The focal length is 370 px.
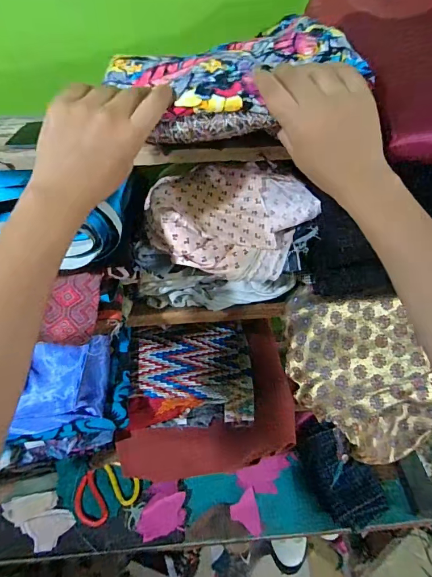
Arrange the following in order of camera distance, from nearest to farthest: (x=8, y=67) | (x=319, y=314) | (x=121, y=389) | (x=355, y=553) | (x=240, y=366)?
(x=319, y=314) < (x=121, y=389) < (x=240, y=366) < (x=8, y=67) < (x=355, y=553)

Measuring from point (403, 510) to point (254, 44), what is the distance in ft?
2.793

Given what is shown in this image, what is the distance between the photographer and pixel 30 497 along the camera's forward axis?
2.442 ft

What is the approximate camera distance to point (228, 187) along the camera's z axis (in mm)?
434

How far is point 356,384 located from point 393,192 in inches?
9.07

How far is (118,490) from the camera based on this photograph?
75.8 cm

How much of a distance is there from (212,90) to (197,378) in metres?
0.408

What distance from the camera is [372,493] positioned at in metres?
0.754

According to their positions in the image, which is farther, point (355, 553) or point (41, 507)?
point (355, 553)

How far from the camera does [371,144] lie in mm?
305

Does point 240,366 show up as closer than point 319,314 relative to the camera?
No

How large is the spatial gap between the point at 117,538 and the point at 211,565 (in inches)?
22.62

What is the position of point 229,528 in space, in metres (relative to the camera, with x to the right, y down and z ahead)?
(0.028, 0.475, 0.736)

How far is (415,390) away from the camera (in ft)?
1.372

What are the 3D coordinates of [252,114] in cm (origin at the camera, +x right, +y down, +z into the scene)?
(3.1, -14.8, 31.6)

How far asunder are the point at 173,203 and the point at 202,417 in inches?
14.32

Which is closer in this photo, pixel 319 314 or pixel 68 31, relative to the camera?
pixel 319 314

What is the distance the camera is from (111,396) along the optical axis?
523 mm

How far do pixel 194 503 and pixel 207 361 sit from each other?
35.9 cm

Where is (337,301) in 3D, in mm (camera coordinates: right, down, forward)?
(153, 17, 465)

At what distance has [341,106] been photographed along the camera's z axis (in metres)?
0.301

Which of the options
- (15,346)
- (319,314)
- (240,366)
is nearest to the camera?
(15,346)

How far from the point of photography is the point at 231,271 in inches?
15.79
